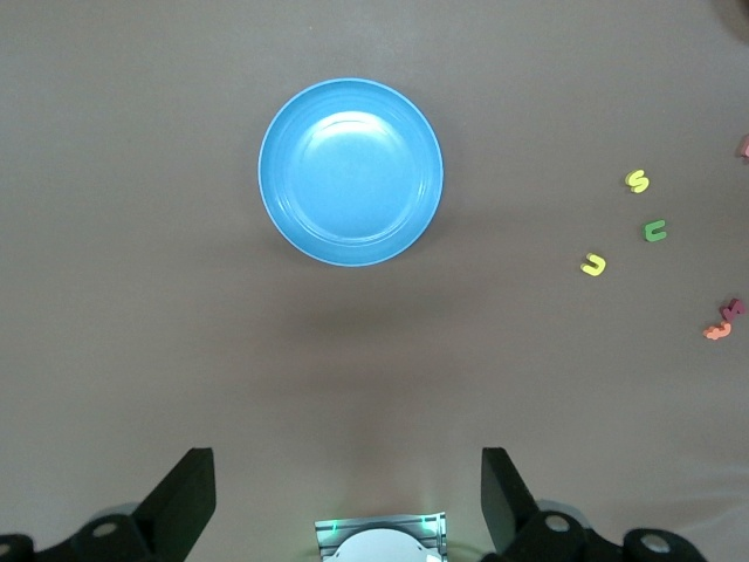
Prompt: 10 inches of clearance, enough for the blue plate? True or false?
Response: True

